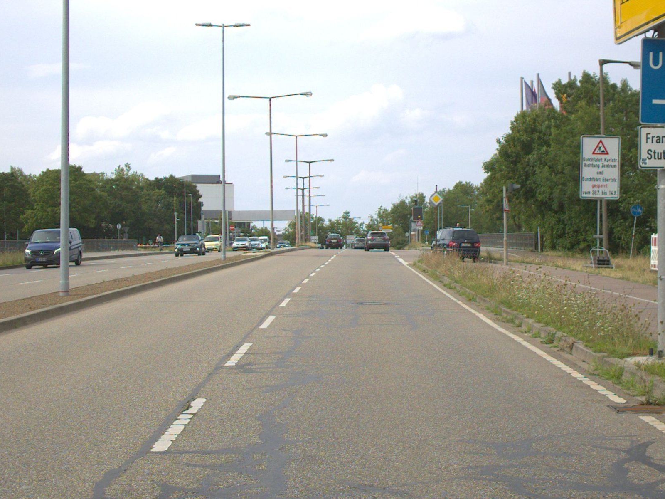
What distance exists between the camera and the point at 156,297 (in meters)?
28.6

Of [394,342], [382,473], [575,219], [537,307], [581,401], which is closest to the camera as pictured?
[382,473]

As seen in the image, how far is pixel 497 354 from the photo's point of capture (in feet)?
55.5

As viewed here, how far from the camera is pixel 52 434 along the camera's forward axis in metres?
10.2

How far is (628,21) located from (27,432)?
8.11 m

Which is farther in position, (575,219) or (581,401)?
(575,219)

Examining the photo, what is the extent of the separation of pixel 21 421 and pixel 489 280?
23.0 meters

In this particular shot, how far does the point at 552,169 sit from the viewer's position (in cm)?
7415

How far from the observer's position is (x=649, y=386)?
13.2 meters

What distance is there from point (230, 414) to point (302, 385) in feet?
6.79

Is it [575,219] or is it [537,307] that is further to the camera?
[575,219]

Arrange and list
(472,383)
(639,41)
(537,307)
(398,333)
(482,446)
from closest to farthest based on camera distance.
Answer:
1. (482,446)
2. (472,383)
3. (639,41)
4. (398,333)
5. (537,307)

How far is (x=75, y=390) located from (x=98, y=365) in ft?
7.46

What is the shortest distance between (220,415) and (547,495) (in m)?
3.68

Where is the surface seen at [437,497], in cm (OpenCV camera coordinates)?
(59, 137, 794)

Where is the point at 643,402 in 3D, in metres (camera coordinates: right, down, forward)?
(2.69, 1.32, 12.34)

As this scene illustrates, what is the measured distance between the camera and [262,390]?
1297cm

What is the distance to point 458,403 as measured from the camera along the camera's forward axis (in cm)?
1211

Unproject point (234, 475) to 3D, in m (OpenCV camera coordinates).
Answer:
(-0.59, 1.35, 8.58)

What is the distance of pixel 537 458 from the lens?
9293mm

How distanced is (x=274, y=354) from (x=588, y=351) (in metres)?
3.69

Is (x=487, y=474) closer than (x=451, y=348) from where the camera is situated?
Yes

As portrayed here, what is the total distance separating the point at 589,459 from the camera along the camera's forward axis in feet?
30.8
